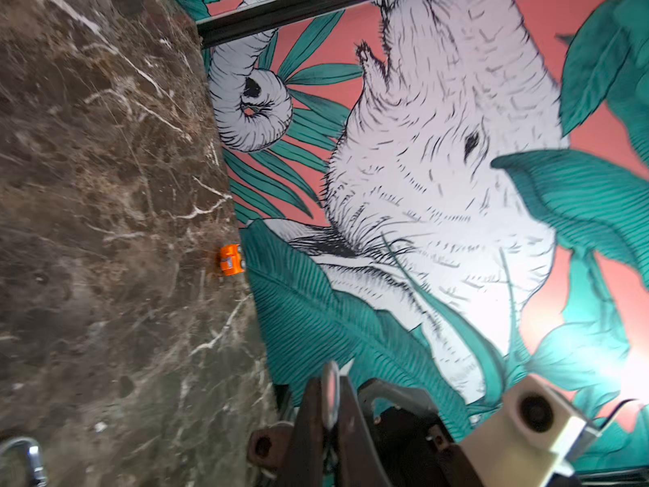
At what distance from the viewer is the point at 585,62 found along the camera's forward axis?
495mm

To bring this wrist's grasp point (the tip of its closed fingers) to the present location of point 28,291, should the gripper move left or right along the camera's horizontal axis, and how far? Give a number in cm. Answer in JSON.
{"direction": "left", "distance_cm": 19.5}

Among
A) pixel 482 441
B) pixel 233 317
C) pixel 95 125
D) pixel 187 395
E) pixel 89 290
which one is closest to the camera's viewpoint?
pixel 482 441

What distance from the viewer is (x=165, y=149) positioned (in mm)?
344

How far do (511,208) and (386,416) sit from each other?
0.492 m

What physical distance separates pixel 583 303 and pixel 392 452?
1.853 ft

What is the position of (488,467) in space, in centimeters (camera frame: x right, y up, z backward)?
(11.1, -14.1, -18.7)

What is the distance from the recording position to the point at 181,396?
0.303 m

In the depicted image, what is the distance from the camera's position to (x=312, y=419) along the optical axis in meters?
0.074

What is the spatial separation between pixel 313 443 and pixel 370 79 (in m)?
0.602

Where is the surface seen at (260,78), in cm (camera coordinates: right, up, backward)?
(-13.5, 32.5, -56.7)

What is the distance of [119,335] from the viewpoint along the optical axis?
243 mm

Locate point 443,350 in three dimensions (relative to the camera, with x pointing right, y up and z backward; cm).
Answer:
(25.4, -21.1, -58.6)

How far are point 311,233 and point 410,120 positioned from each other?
0.297 meters

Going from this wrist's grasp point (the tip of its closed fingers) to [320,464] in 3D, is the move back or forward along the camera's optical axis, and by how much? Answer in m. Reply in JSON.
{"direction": "back", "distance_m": 0.033}

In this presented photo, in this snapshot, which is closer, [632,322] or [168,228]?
[168,228]

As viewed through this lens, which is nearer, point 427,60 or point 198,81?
point 198,81

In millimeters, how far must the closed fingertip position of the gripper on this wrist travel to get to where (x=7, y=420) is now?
203

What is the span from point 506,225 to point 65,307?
25.72 inches

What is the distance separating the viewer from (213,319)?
1.273 feet

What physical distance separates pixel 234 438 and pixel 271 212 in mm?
378

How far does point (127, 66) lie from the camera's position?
304 millimetres

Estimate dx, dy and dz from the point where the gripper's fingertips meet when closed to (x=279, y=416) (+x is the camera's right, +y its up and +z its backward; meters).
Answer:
(-0.090, -0.272, -0.459)

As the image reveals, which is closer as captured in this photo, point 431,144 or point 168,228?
point 168,228

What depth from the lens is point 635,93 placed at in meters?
0.490

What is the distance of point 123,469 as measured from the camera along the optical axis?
0.227 m

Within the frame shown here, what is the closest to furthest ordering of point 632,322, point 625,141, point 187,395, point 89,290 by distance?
point 89,290
point 187,395
point 625,141
point 632,322
